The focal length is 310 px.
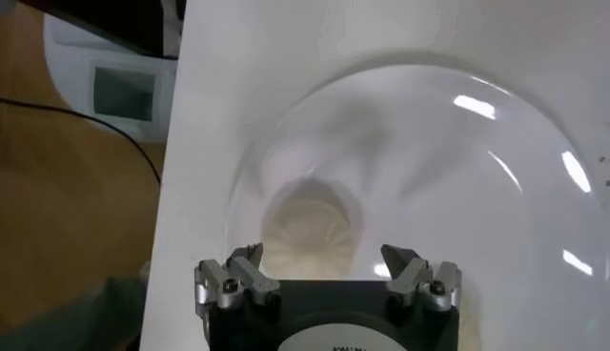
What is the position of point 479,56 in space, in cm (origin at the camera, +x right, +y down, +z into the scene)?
(15.4, -10.8, 27.8)

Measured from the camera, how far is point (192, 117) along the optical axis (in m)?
0.295

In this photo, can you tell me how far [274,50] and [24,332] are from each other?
0.861m

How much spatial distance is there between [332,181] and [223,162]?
0.103m

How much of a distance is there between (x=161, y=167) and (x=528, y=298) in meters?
1.012

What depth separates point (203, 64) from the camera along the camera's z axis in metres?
0.294

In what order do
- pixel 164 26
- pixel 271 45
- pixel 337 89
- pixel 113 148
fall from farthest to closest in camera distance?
pixel 113 148 → pixel 164 26 → pixel 271 45 → pixel 337 89

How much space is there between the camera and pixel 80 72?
0.828 meters

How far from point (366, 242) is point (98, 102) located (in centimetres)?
86.7

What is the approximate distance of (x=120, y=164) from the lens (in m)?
1.068

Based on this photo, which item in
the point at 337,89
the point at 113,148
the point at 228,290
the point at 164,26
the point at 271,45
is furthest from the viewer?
the point at 113,148

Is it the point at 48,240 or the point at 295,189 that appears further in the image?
the point at 48,240

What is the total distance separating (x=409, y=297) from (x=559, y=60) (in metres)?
0.268

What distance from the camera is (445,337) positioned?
13.4cm

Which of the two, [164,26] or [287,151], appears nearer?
[287,151]

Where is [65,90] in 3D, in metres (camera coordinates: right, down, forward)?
(-0.672, -0.239, 0.854)

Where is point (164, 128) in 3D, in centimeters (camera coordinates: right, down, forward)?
(-39.1, -13.2, 84.3)

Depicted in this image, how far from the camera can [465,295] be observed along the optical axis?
27.8 cm

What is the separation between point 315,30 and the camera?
28.7cm

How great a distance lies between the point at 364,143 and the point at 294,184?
0.072m

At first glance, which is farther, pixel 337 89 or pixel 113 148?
pixel 113 148

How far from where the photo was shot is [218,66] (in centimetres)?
29.3

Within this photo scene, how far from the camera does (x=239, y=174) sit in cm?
29.2
